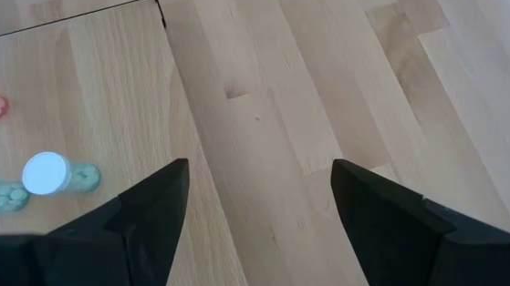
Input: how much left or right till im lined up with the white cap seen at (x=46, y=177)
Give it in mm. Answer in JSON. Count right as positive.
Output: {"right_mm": -129}
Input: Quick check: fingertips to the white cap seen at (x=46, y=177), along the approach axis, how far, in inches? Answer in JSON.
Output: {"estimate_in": 2.5}
